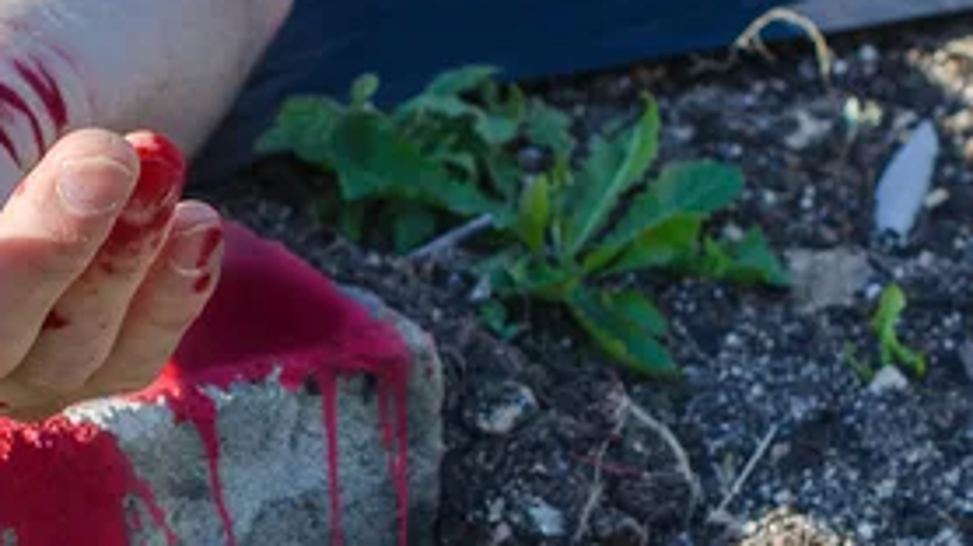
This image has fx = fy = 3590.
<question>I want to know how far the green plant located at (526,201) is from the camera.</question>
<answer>0.832 m.</answer>
